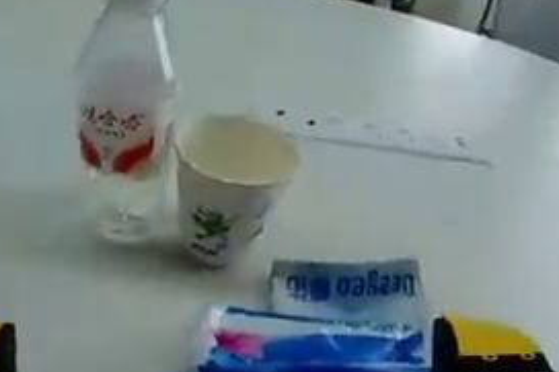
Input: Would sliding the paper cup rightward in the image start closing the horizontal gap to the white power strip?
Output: yes
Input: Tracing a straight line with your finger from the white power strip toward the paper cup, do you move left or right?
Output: left
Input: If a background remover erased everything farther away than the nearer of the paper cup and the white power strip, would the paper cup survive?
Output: yes
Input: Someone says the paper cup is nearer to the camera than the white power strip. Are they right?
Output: yes
